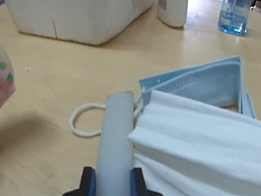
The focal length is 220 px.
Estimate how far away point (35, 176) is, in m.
0.140
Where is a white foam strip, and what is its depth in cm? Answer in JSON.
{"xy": [116, 156], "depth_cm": 12.6}
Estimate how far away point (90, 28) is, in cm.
22.7
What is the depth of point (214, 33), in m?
0.263
